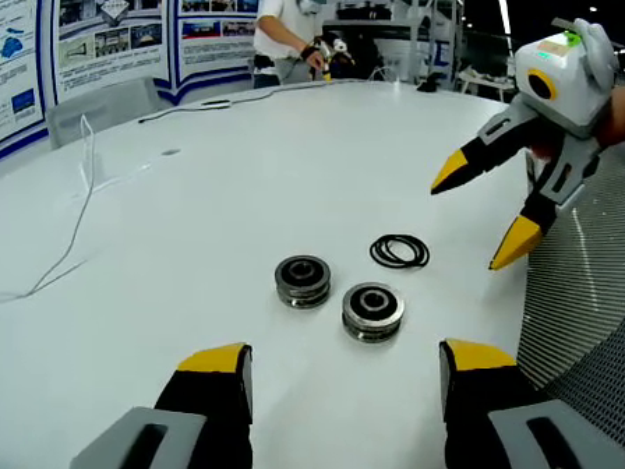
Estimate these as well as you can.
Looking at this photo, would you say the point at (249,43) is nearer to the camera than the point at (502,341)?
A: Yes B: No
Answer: B
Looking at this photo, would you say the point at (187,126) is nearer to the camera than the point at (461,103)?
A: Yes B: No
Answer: A
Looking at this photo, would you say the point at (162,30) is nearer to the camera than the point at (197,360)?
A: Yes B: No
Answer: B
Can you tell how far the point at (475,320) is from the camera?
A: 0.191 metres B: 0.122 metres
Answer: A
